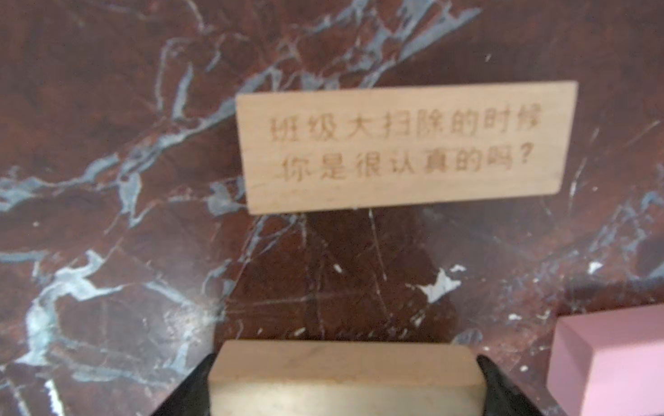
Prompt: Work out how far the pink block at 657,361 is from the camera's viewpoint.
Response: 9.2 cm

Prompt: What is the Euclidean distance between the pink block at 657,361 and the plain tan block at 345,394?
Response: 9.7 cm

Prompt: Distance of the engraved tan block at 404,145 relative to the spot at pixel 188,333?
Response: 8.2 cm

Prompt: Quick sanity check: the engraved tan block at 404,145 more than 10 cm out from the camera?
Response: no

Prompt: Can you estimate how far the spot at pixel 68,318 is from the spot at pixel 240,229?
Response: 5.6 cm

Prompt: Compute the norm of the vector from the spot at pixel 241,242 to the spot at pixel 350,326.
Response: 4.2 cm

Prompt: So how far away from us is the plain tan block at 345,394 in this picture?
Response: 8.1 cm

